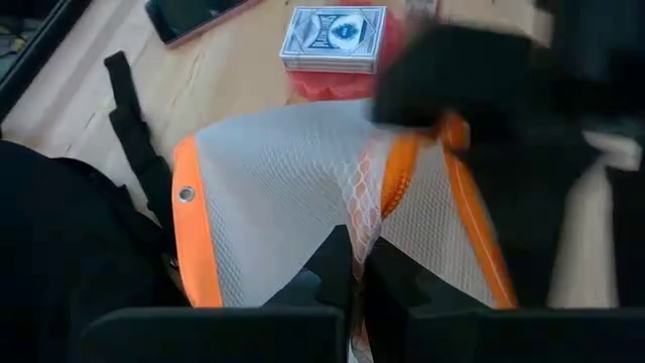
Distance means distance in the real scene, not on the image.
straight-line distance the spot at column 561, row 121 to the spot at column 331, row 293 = 0.089 m
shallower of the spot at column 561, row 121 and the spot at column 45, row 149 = the spot at column 561, row 121
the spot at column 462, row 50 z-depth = 0.089 m
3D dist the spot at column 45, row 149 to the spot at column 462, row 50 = 0.455 m
